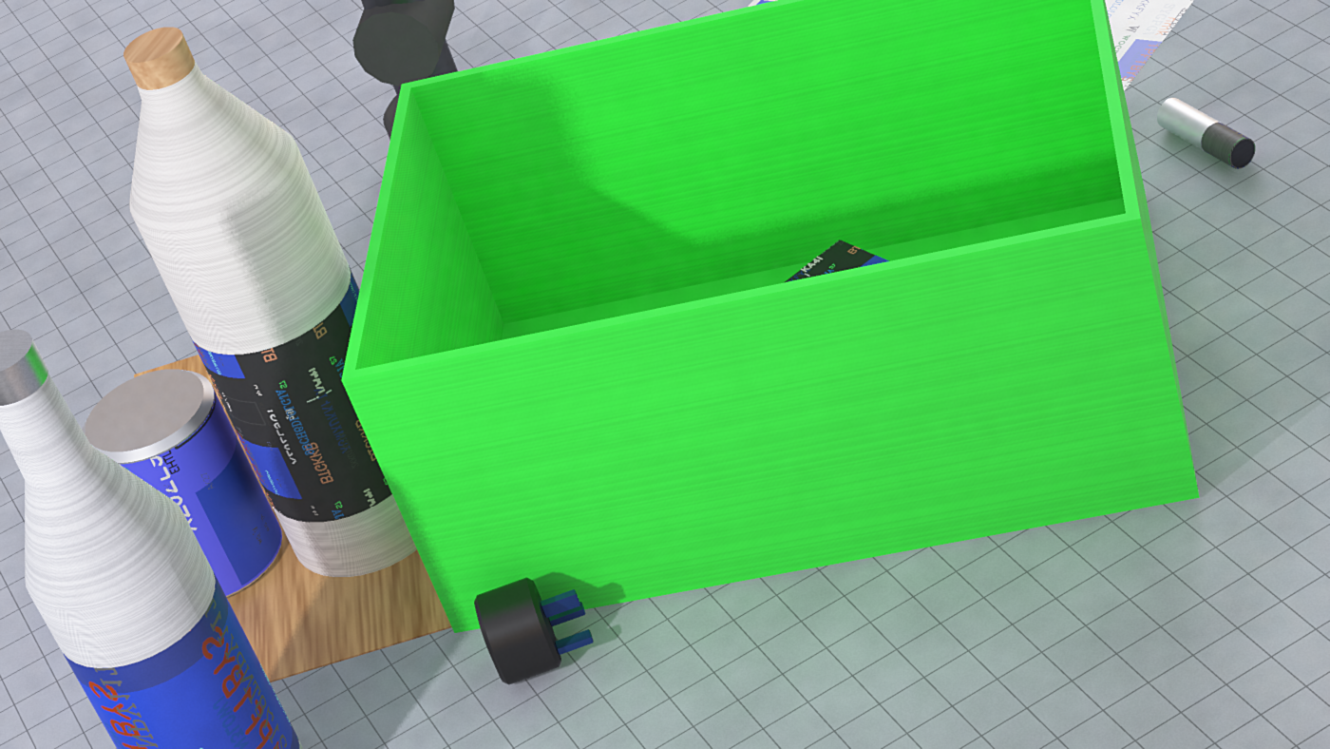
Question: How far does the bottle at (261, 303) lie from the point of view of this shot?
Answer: about 1.36 m

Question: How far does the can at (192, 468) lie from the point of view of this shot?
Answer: about 1.43 m

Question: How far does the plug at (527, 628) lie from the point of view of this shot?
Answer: about 1.34 m

